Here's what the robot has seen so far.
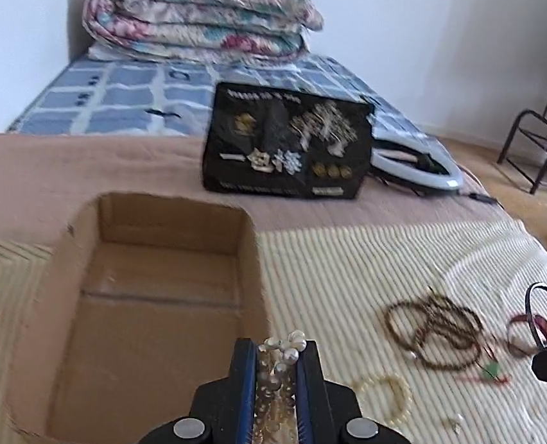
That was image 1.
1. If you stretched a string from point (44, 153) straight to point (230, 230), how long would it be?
13.9 in
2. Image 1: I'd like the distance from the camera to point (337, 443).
2.8 in
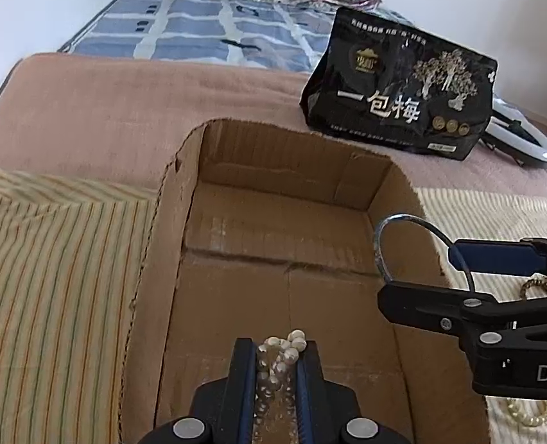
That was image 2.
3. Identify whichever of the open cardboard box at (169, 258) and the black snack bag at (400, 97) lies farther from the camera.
the black snack bag
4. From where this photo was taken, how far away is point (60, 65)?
17.4 in
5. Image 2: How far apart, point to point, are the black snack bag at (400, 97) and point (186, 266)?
12.7 in
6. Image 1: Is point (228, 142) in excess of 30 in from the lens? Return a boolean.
false
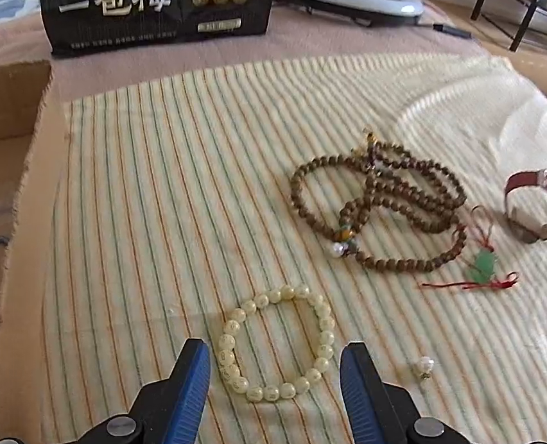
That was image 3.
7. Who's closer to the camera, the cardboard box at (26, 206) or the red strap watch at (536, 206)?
the cardboard box
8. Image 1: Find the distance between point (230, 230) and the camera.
16.3 in
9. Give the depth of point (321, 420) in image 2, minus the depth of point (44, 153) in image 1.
-18.0 in
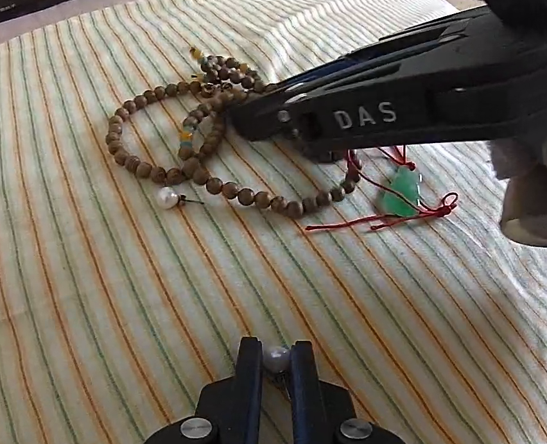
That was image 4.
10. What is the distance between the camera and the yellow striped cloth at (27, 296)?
4.6 in
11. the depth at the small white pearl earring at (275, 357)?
4.5 in
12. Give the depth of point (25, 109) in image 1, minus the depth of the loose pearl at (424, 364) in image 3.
21.6 in
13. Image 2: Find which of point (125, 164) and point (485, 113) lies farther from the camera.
point (485, 113)
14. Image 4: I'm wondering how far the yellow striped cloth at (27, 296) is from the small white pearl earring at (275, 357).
3.5 in
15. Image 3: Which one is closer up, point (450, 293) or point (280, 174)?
point (450, 293)
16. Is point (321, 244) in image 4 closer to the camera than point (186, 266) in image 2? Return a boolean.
true
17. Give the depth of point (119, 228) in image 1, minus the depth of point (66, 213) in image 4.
10.1 in
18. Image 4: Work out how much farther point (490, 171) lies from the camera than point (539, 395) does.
3.1 in
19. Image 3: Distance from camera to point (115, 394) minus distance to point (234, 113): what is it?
-5.4 in
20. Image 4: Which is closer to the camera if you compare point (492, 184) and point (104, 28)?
point (492, 184)
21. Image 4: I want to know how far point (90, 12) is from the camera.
9.8 in
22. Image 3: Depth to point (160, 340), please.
7.1 in
